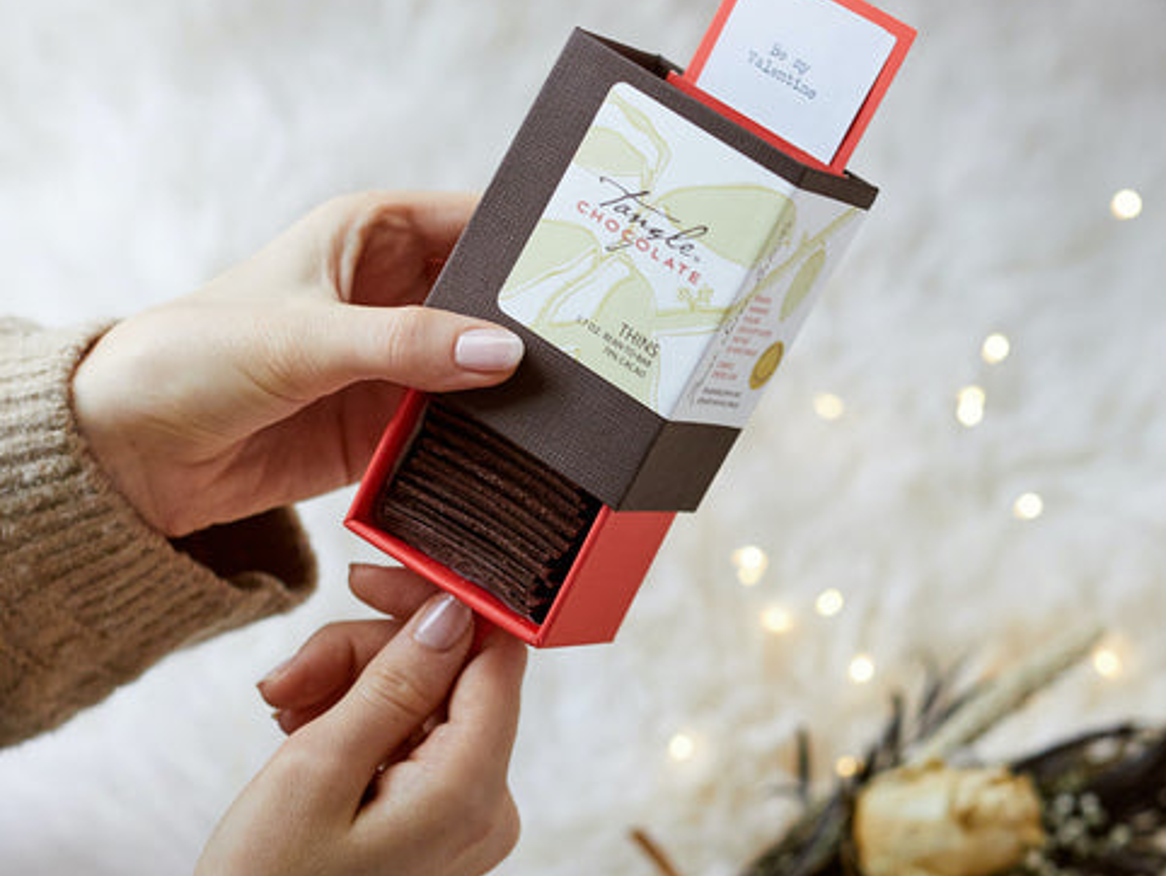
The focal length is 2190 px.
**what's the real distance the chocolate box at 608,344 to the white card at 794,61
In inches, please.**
approximately 3.1 in

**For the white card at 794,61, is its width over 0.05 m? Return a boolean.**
false

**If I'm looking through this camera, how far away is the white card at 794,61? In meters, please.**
approximately 0.510 m

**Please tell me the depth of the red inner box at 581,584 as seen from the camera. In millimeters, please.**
approximately 528 mm

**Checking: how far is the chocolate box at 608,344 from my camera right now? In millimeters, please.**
approximately 517 mm

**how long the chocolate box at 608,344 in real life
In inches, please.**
approximately 5.2 in

